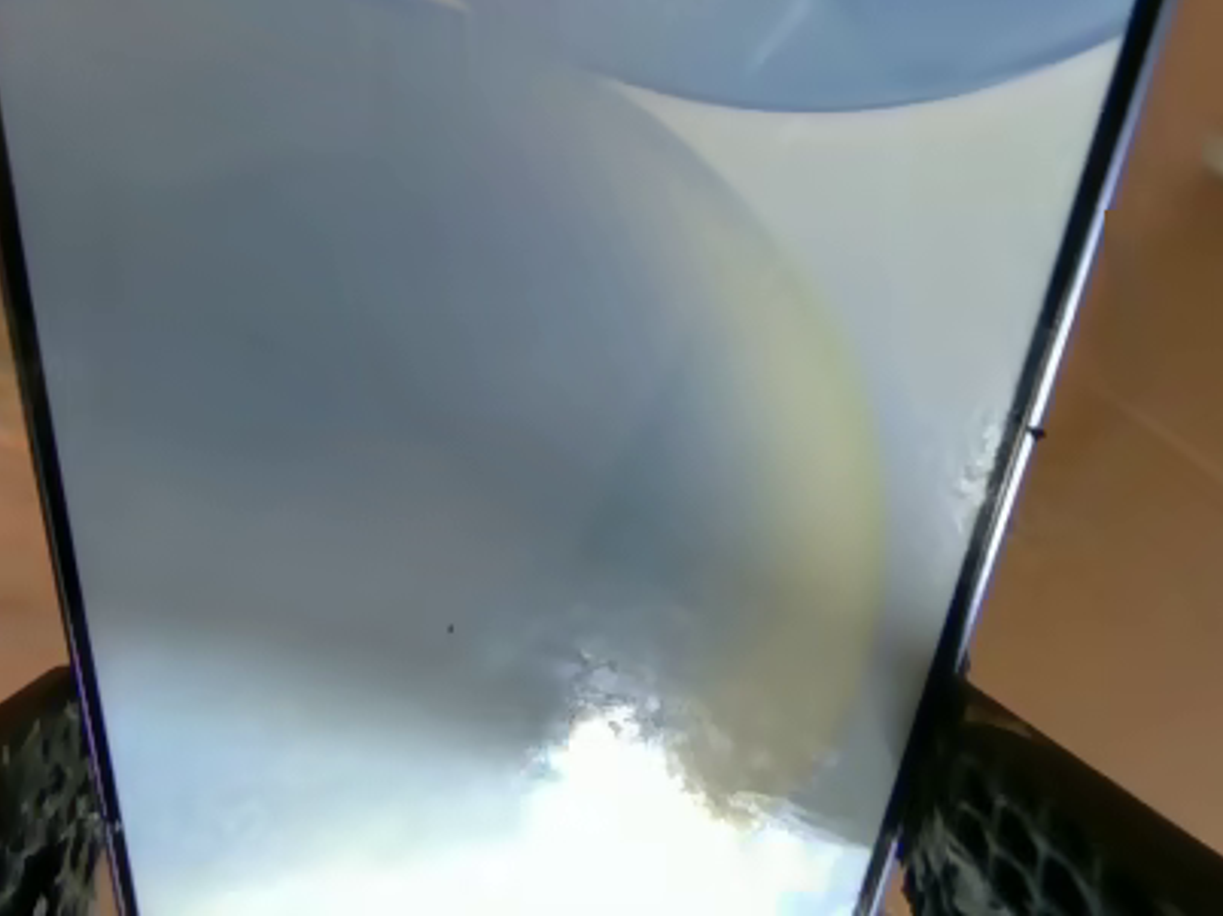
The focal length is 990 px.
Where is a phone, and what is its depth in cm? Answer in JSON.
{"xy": [552, 141], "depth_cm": 6.5}
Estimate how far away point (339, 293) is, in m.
0.07
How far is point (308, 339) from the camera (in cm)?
7.1
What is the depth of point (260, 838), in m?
0.09
